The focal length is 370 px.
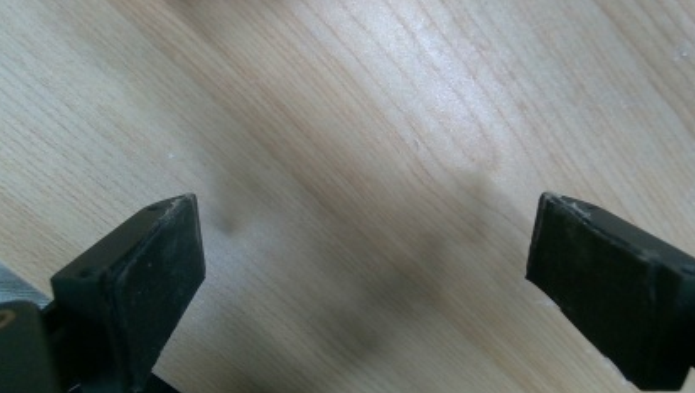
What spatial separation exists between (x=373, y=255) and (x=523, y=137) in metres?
0.06

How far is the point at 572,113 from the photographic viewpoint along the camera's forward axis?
10.5 centimetres

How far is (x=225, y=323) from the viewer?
11.6 cm

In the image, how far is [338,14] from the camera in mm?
96

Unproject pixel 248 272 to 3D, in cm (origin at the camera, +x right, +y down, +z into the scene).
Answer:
(-3.0, 2.3, 11.3)

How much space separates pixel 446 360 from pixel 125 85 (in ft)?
0.42

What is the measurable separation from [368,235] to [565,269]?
5.2cm

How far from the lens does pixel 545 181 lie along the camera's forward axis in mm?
110

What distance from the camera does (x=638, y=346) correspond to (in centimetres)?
6.4

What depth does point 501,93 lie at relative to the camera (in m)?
0.10

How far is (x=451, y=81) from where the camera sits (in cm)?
10.2

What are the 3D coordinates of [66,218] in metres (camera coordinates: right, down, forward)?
(-0.082, 0.006, 0.106)

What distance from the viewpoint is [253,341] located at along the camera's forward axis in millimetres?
118

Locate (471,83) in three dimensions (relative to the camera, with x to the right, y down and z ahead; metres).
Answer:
(0.034, -0.031, 0.102)

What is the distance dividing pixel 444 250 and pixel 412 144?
35 millimetres

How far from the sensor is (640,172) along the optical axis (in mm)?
110

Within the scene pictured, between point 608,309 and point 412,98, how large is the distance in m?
0.07

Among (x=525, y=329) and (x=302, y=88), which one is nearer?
(x=302, y=88)

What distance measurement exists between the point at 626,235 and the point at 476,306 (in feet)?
0.19

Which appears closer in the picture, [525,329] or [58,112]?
[58,112]
